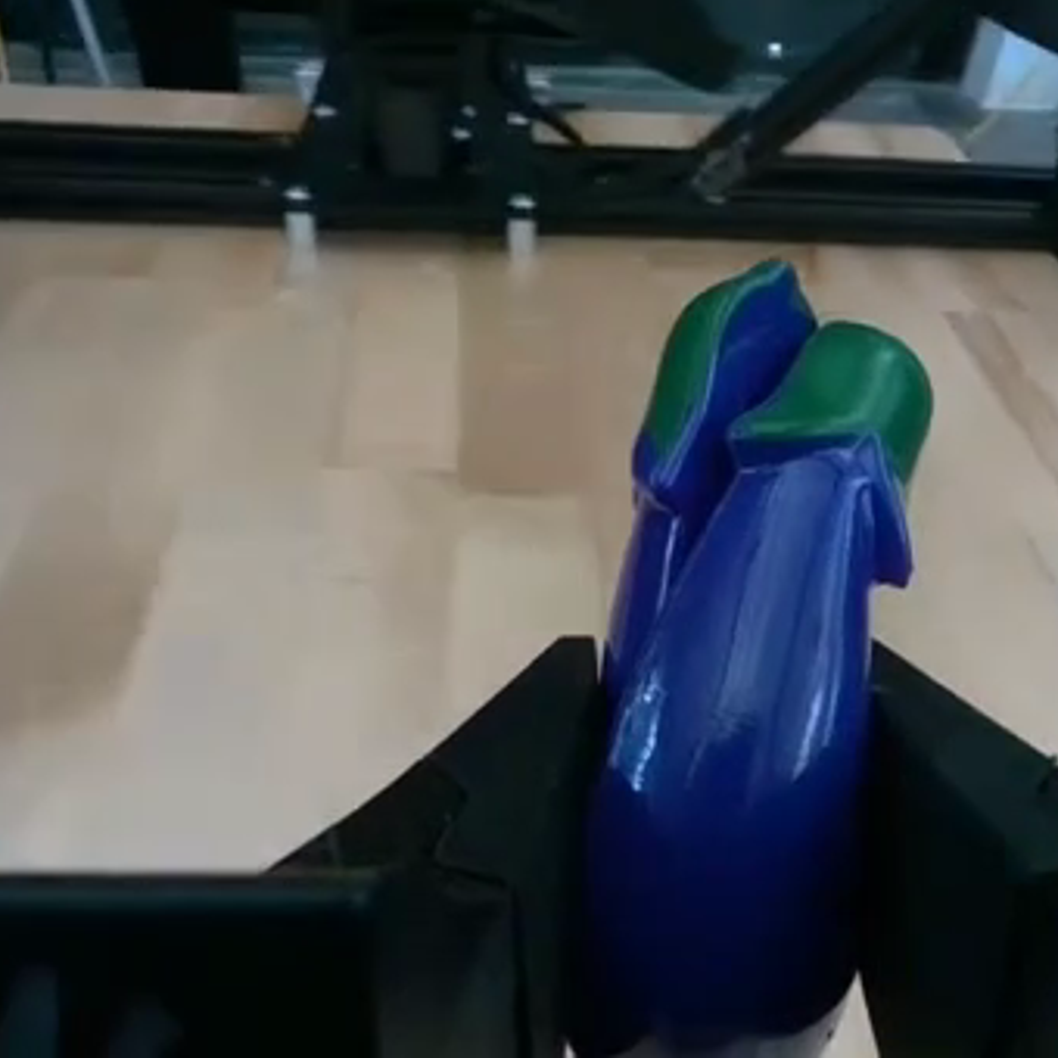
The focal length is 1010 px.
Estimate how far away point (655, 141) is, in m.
0.565
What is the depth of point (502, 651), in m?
0.311
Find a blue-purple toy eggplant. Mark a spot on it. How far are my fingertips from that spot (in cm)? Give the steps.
Where the fingertips would meet: at (710, 685), depth ~ 11.0 cm
Blue-purple toy eggplant: at (720, 826), depth ~ 7.6 cm
Ahead = object depth - fingertip depth = 7.6 - 11.0 = -3.4 cm
Right of the fingertips ~ -0.2 cm
Down from the fingertips ~ 0.5 cm
Straight-line distance = sqrt(ahead**2 + right**2 + down**2) = sqrt((-3.4)**2 + (-0.2)**2 + 0.5**2) = 3.4 cm
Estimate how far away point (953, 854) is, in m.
0.068
